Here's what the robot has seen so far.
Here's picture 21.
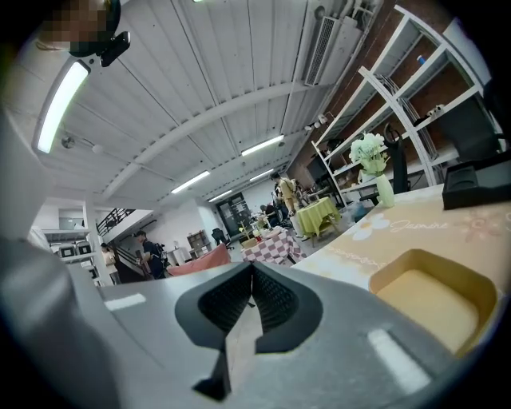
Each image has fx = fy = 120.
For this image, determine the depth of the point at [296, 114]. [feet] 8.9 feet
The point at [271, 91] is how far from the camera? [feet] 5.5 feet
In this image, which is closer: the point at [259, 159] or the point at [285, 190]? the point at [285, 190]
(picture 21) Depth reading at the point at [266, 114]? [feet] 7.8 feet
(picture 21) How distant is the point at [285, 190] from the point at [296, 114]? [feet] 7.3 feet
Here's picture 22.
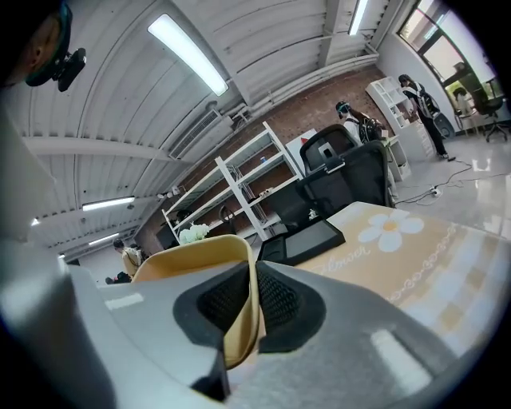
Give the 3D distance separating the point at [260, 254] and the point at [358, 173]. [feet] 2.0 feet
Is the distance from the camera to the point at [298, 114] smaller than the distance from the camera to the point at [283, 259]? nope
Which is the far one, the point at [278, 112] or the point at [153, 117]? the point at [278, 112]
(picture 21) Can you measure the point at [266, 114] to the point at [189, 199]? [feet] 11.9 feet
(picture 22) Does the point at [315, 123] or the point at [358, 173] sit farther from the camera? the point at [315, 123]
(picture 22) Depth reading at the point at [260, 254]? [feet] 1.6 feet
